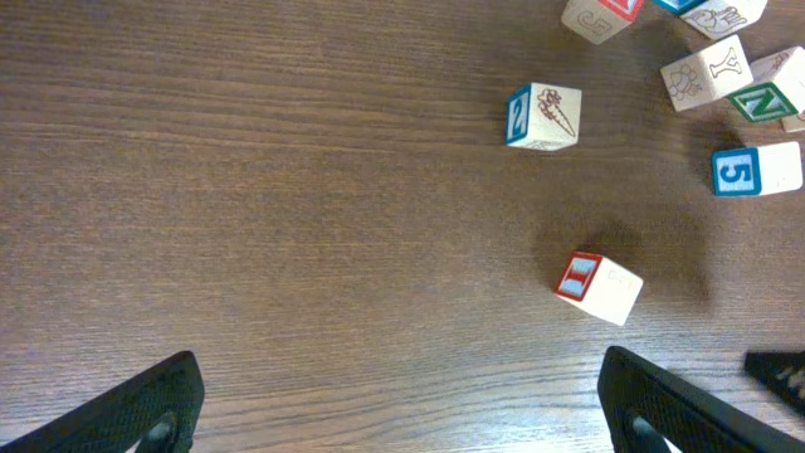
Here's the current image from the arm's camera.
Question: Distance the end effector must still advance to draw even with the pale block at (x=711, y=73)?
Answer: 186 mm

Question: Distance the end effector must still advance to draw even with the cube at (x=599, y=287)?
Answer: 121 mm

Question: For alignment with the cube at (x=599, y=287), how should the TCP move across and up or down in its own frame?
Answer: right 111 mm, down 59 mm

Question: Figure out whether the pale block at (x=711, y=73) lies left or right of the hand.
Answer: right

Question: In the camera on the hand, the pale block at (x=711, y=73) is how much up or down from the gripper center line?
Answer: up 49 mm

